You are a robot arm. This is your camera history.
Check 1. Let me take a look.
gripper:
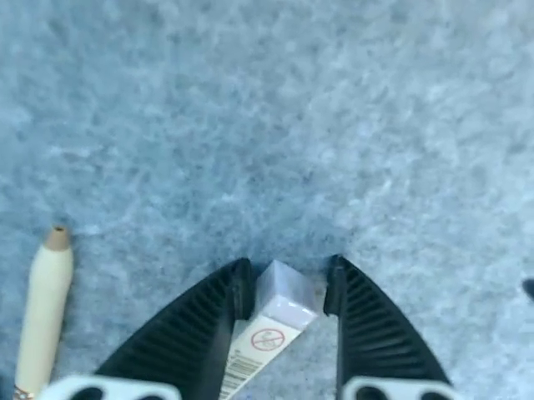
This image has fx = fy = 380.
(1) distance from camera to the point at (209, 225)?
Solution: 11.0 centimetres
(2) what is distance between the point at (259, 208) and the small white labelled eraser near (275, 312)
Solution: 2.9 centimetres
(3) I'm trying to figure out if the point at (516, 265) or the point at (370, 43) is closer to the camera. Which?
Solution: the point at (370, 43)
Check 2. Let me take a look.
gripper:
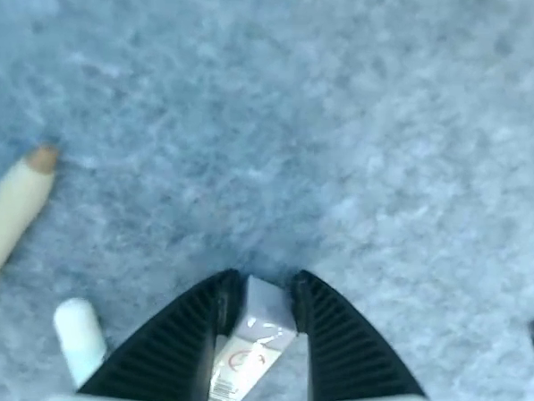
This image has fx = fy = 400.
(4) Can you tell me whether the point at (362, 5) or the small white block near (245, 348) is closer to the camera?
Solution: the point at (362, 5)
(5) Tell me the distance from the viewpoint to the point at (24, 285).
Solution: 12.6 centimetres
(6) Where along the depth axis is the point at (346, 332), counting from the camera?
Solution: 9.8 centimetres
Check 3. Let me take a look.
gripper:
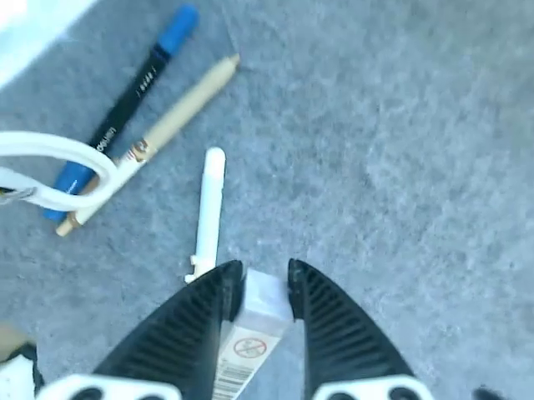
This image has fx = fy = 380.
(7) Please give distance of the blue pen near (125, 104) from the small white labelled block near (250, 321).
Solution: 14.2 centimetres
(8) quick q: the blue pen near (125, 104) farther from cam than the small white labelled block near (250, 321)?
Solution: yes
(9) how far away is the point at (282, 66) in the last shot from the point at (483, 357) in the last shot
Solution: 21.0 centimetres
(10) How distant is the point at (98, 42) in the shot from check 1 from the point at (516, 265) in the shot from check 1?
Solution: 13.4 centimetres
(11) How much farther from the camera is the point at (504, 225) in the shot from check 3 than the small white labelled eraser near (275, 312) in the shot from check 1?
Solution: 11.3 centimetres
